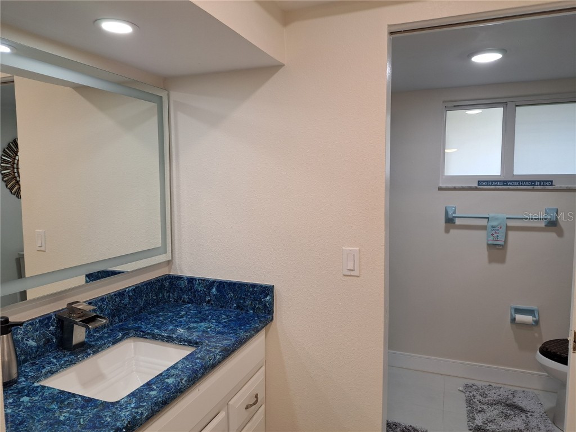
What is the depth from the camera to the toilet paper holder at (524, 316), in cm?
276.8
